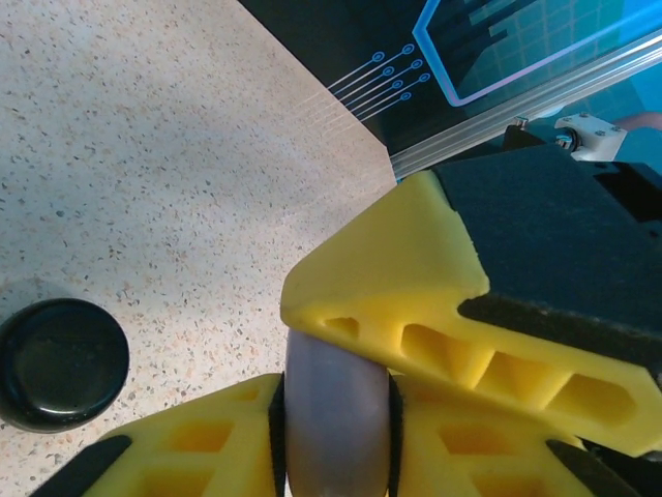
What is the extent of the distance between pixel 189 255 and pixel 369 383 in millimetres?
198

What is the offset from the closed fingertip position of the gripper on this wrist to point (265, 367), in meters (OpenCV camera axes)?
(-0.045, 0.045, 0.175)

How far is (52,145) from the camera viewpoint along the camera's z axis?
0.192 m

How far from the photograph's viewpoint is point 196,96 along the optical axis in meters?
0.307

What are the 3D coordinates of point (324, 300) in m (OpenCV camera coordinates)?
(-0.001, 0.009, 0.069)

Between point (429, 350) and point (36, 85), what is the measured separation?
0.745 ft

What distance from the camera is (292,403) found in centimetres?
7.2

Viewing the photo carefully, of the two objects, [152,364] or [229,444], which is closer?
[229,444]

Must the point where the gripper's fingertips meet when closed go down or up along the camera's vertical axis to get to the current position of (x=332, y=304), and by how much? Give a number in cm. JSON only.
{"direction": "up", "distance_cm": 2.5}

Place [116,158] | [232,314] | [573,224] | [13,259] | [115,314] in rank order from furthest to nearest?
[232,314]
[116,158]
[115,314]
[13,259]
[573,224]

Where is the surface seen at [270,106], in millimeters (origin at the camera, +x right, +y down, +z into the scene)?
(-62, -145, 412)

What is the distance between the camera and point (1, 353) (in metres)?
0.134

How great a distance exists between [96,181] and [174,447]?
0.600 ft

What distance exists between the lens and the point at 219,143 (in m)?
0.312

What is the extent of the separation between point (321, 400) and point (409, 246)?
3.0cm

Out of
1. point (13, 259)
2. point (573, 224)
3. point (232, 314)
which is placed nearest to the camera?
point (573, 224)

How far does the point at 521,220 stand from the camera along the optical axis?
0.064 m

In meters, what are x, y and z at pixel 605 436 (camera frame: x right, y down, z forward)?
(0.042, 0.029, 0.061)

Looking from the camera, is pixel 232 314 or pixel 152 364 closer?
pixel 152 364

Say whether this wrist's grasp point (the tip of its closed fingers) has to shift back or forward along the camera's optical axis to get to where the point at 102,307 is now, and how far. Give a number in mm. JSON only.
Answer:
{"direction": "forward", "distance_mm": 93}

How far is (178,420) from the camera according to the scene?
2.82 inches

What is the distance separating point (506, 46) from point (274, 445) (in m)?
0.681

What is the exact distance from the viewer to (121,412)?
176 millimetres

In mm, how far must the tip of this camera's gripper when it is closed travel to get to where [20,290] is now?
143

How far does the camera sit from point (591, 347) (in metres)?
0.053

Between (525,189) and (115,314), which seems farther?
(115,314)

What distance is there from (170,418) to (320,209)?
362mm
